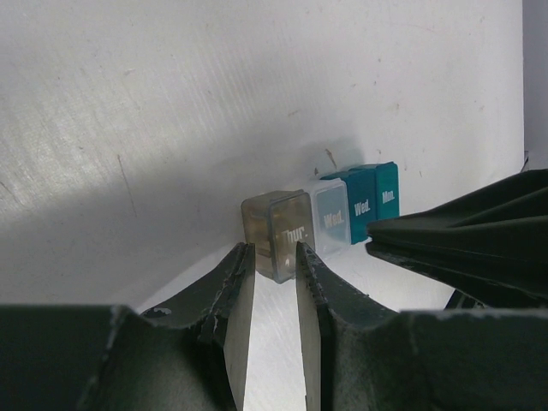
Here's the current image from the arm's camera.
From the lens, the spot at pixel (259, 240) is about 0.153 m away.
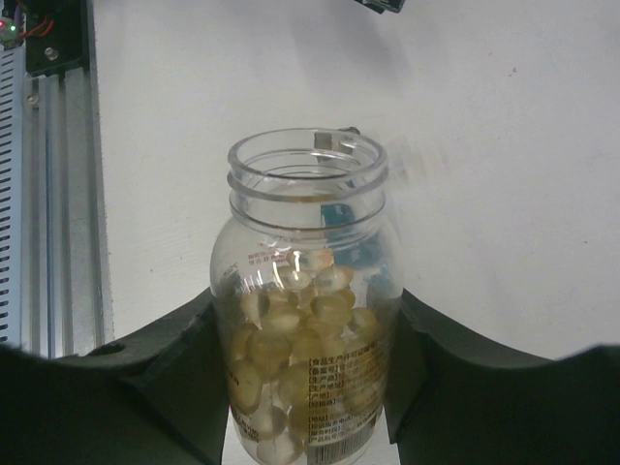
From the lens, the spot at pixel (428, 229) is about 0.317 m away.
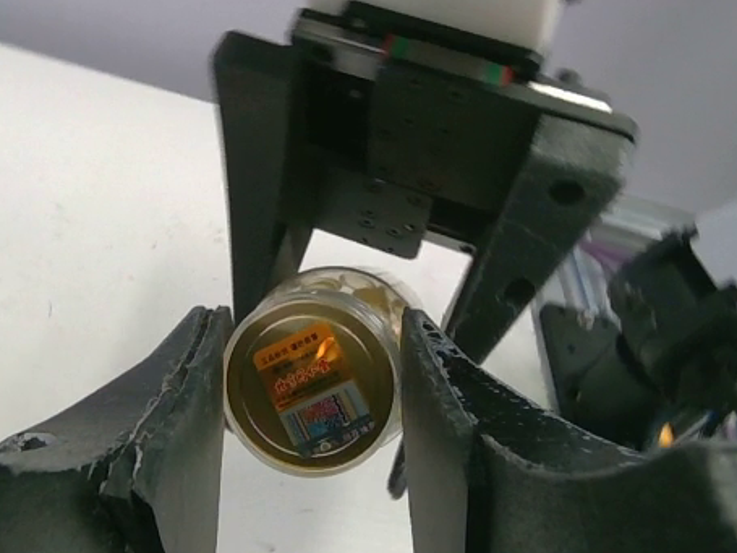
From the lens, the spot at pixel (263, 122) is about 0.159 m away.
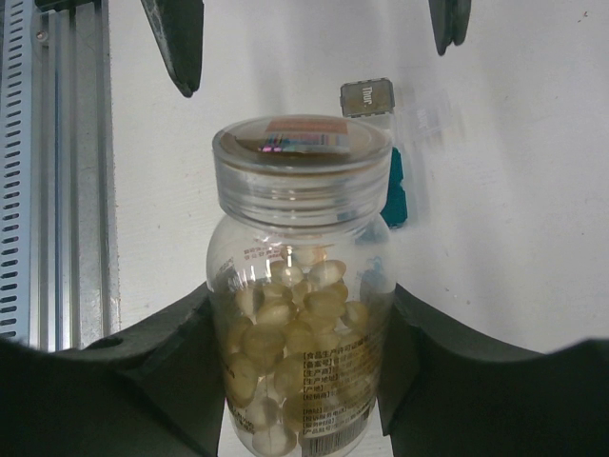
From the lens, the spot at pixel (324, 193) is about 0.071 m away.
